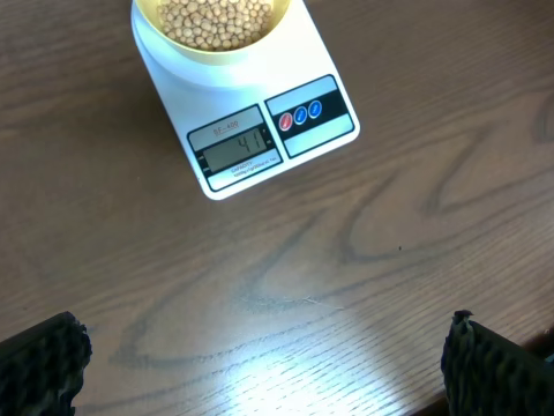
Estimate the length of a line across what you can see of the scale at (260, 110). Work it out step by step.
Real size ≈ 14.9 cm
Edge pixels: (165, 107), (319, 37)
Size in the image = √((319 - 165)² + (107 - 37)²) = 169 px
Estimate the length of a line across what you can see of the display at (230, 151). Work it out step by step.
Real size ≈ 5.2 cm
Edge pixels: (206, 162), (262, 138)
Size in the image = √((262 - 206)² + (162 - 138)²) = 61 px
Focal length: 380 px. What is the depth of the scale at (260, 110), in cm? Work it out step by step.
Depth = focal length · real size / size in the image = 380 · 14.9 / 169 = 33.5 cm
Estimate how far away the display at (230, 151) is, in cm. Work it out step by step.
Depth = focal length · real size / size in the image = 380 · 5.2 / 61 = 32.4 cm
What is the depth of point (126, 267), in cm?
31.9
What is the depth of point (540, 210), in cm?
36.5
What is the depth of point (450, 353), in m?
0.09
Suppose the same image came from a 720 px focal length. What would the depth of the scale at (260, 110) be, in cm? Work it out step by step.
Depth = focal length · real size / size in the image = 720 · 14.9 / 169 = 63.5 cm
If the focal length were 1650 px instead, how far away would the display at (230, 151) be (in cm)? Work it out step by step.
Depth = focal length · real size / size in the image = 1650 · 5.2 / 61 = 140.7 cm
